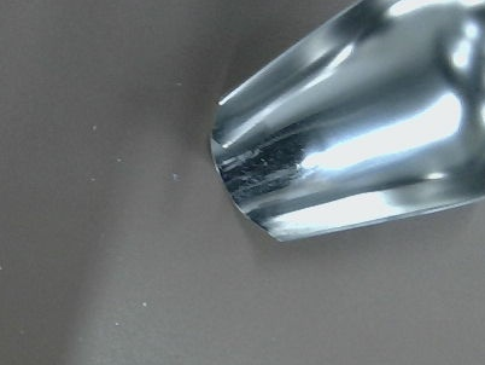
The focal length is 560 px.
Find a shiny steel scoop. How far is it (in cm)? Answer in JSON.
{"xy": [424, 98], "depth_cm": 24.0}
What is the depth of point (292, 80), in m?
0.240
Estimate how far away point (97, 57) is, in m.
0.255
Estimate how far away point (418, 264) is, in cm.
26.9
